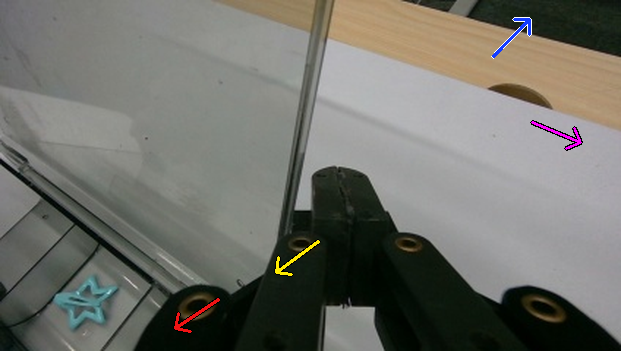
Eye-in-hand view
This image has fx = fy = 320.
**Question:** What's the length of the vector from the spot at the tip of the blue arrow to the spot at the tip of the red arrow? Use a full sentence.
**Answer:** The spot at the tip of the blue arrow and the spot at the tip of the red arrow are 59.1 inches apart.

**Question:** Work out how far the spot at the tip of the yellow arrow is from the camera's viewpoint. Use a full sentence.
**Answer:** The scene depth at the spot at the tip of the yellow arrow is 2.4 inches.

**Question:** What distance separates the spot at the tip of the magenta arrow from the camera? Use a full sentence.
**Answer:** Along the camera's viewing axis, the spot at the tip of the magenta arrow is 7.2 inches out.

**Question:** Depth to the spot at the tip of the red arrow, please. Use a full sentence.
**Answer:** The spot at the tip of the red arrow lies at roughly 2.0 inches from the camera.

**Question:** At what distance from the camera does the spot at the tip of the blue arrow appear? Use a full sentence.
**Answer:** Measured from the camera, the spot at the tip of the blue arrow is 45.5 inches away.

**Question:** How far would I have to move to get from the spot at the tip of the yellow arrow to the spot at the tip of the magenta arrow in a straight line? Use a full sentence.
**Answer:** In the real scene, the spot at the tip of the yellow arrow and the spot at the tip of the magenta arrow are separated by 8.2 inches, point to point.

